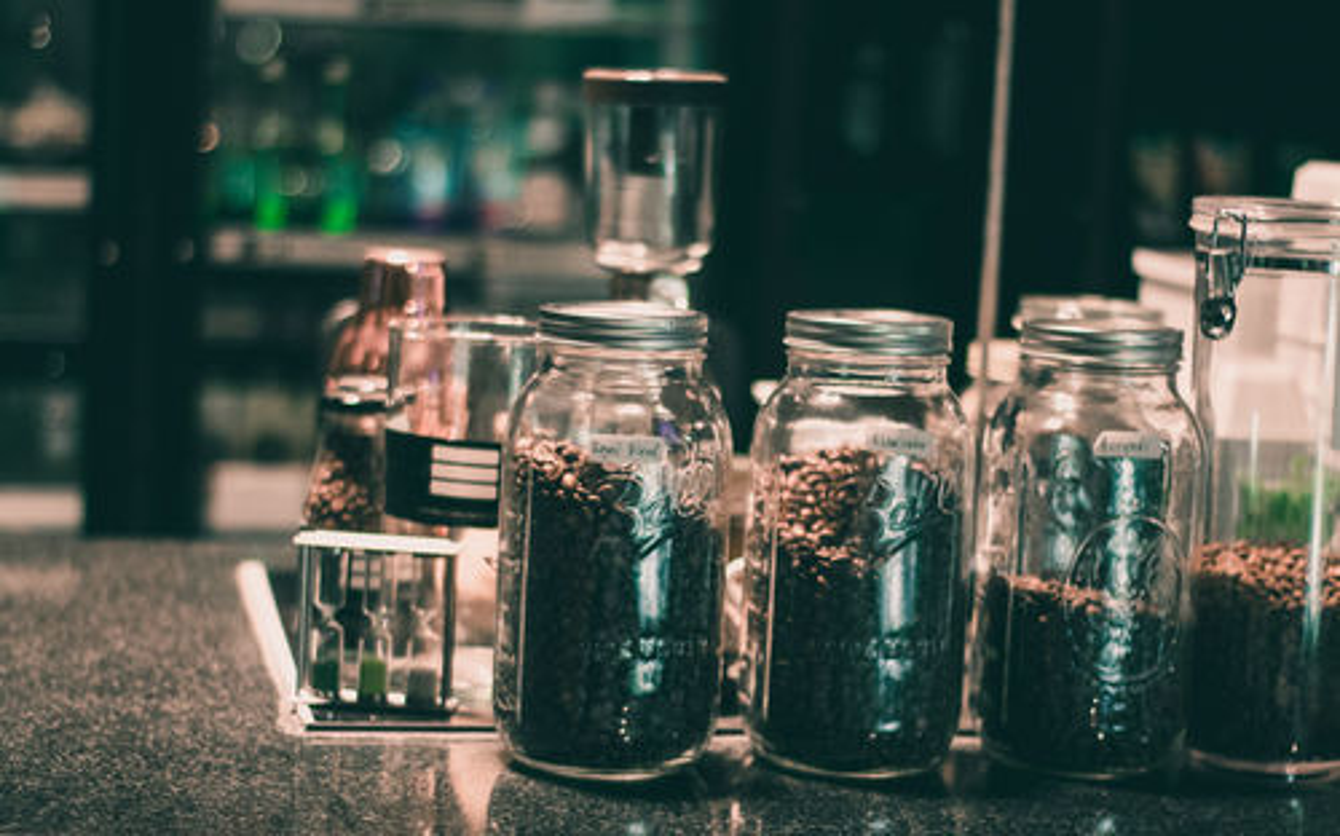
How far from the camera would you say the clear glass jar at (x=612, y=545) is? In feet, please. Return JSON.
Answer: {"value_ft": 4.7}
Estimate depth: the metal canister lid at (x=623, y=325). In feet, please. Return JSON.
Answer: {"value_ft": 4.7}
Find the distance between the spot at pixel (x=574, y=325) and the camera. In feet, please. Return JSON.
Answer: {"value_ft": 4.7}
If I'm looking through this camera, how far away is the spot at pixel (x=665, y=346)? In feet, please. Return JSON.
Answer: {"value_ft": 4.7}
12 feet — is the spot at pixel (x=797, y=687) closer than that to the camera? Return JSON.
Answer: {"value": true}
The metal canister lid at (x=623, y=325) and the clear glass jar at (x=612, y=545): distance? In feet, please. Return JSON.
Answer: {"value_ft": 0.4}
Is the spot at pixel (x=1102, y=349) nearer than 10 feet to the camera or not? Return JSON.
Answer: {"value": true}
